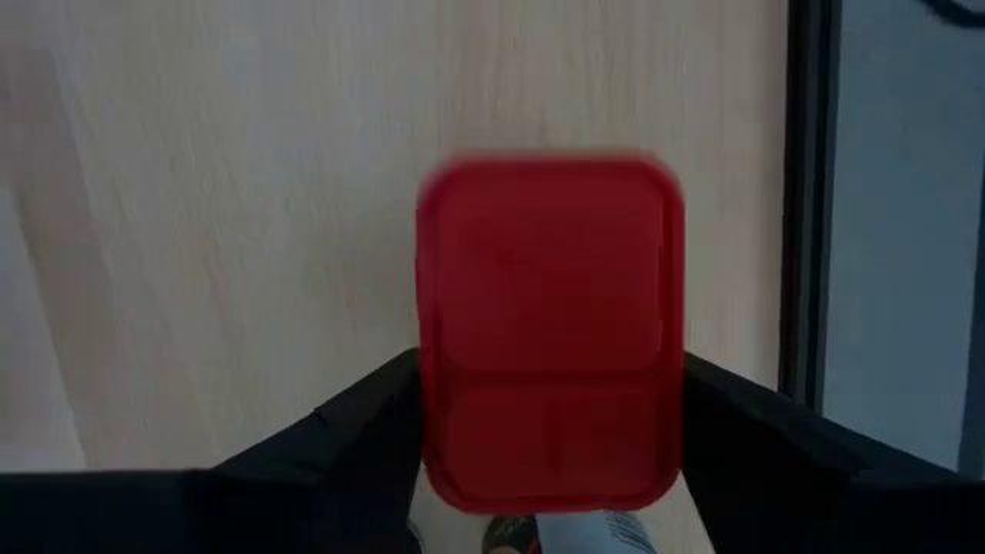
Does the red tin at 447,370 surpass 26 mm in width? yes
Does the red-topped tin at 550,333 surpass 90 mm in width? no
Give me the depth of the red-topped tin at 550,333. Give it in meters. About 0.087 m from the camera.
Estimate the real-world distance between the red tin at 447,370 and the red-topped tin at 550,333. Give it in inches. My estimate is 0.8 in.
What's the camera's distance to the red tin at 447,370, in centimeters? 8.8 cm.
